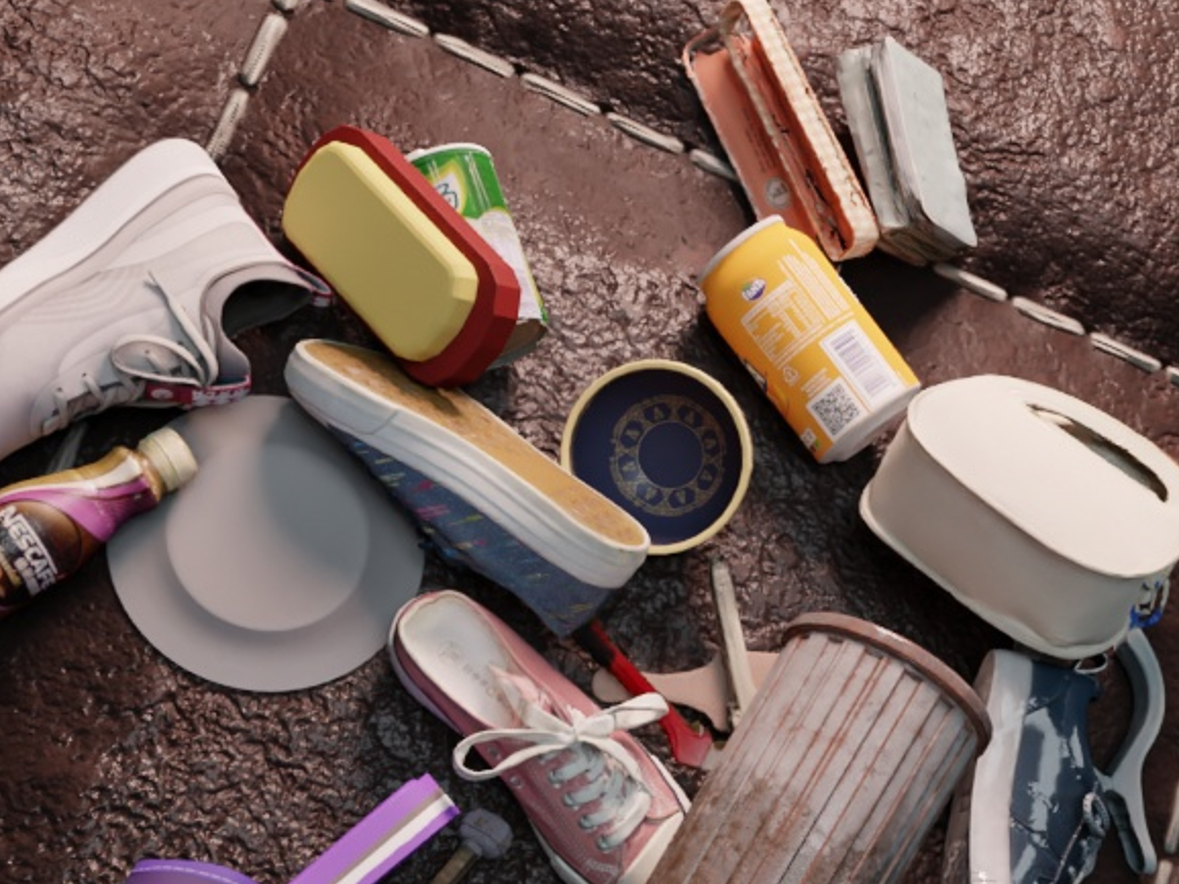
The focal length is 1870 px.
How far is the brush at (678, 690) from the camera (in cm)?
112.1
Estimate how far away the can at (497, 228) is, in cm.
111.8
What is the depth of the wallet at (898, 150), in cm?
121.0
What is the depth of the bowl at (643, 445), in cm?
111.7
